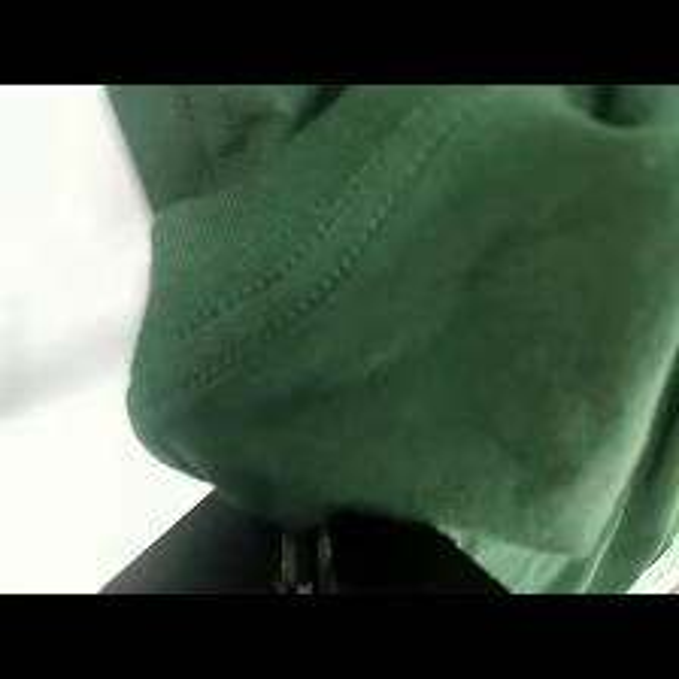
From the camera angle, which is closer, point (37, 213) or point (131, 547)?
point (37, 213)

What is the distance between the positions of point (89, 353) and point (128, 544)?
0.06 meters

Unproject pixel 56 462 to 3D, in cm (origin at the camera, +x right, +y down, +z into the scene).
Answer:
(-5.8, 2.5, 16.2)

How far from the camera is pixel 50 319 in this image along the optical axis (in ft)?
0.47

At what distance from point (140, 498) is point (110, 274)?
63mm

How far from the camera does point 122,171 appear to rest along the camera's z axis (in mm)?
140

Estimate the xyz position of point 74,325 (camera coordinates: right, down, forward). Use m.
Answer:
(-0.050, -0.005, 0.149)

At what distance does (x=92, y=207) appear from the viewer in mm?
140

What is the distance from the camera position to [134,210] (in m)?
0.15

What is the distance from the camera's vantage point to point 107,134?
135 mm

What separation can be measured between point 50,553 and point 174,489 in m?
0.03

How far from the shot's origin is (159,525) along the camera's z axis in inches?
7.52

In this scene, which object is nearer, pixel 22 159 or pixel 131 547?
pixel 22 159

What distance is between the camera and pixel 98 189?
5.46 inches

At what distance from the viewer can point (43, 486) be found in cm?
16.3

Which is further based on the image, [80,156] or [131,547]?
[131,547]

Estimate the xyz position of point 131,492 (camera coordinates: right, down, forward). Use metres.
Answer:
(-0.046, 0.035, 0.180)

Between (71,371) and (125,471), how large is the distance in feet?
0.11

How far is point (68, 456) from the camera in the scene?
163mm

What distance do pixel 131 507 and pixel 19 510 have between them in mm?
30

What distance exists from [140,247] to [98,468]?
55mm
